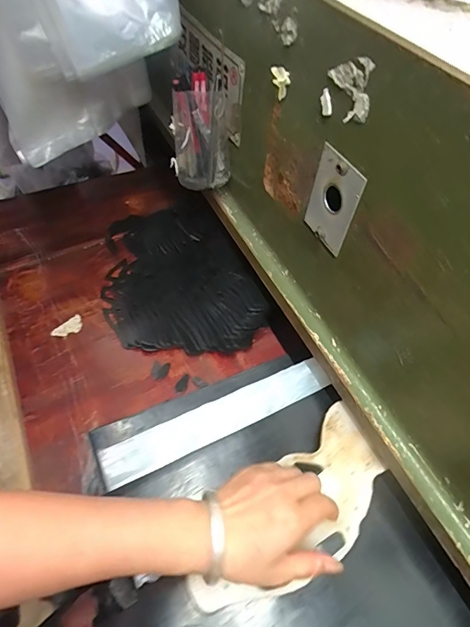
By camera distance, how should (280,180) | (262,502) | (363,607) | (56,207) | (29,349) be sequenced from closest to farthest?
(262,502), (363,607), (280,180), (29,349), (56,207)

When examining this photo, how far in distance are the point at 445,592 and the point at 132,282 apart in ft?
1.73

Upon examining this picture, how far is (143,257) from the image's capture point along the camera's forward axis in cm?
64.2

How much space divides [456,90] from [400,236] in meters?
0.10

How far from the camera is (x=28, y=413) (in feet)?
1.59

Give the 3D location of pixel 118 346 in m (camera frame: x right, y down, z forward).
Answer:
(-0.164, 0.047, 0.551)

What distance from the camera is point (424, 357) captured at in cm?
32.9

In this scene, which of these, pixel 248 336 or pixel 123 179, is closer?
pixel 248 336

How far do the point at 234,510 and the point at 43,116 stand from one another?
1.649 feet

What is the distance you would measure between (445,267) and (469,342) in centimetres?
5.7

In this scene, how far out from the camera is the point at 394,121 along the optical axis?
28.1 centimetres

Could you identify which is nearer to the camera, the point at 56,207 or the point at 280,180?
the point at 280,180

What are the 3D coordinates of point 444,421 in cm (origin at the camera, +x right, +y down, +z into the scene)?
(17.7, 9.2, 33.0)

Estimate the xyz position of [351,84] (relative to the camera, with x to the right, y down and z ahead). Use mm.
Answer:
(90, -176, 300)

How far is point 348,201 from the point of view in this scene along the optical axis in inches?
13.59

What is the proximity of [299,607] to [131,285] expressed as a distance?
0.45m

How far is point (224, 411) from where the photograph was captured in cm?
45.2

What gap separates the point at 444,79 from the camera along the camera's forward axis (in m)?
0.24

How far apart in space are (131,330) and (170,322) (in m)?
0.06

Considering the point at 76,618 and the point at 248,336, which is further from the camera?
the point at 248,336

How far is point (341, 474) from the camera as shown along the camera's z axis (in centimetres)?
39.1

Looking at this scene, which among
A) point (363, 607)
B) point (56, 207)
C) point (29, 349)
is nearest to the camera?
point (363, 607)

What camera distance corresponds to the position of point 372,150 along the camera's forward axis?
0.30 metres
